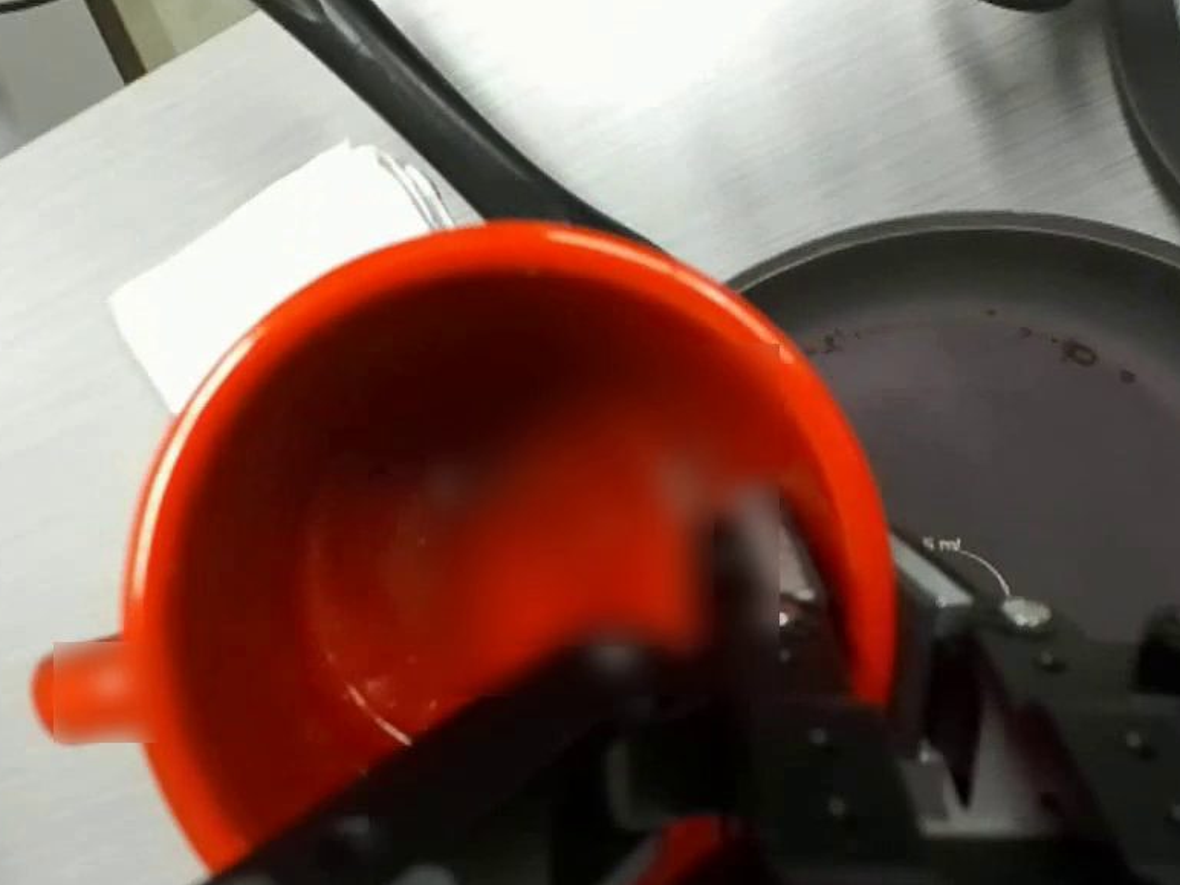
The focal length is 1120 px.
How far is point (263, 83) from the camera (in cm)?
46.1
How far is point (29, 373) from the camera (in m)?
0.514
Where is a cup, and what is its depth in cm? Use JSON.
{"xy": [373, 499], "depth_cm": 20.2}
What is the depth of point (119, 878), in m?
0.572
